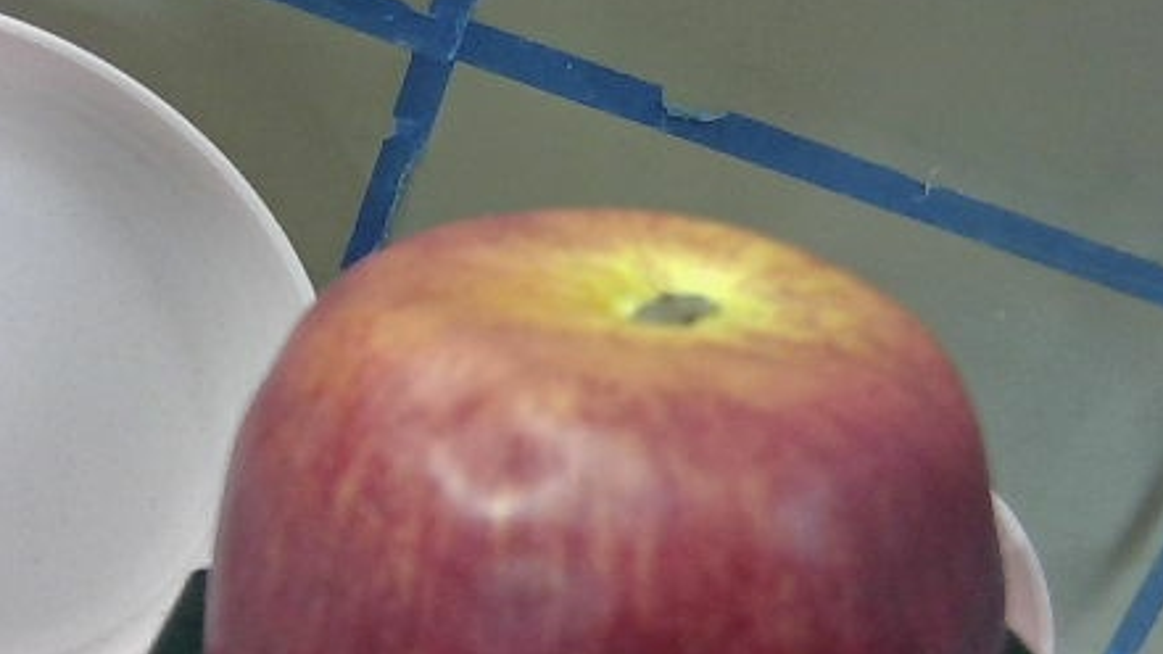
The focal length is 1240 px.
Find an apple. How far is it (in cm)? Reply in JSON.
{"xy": [605, 618], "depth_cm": 9.6}
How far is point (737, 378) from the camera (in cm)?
10.9
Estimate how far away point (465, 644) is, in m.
0.097
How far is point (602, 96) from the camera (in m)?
0.294
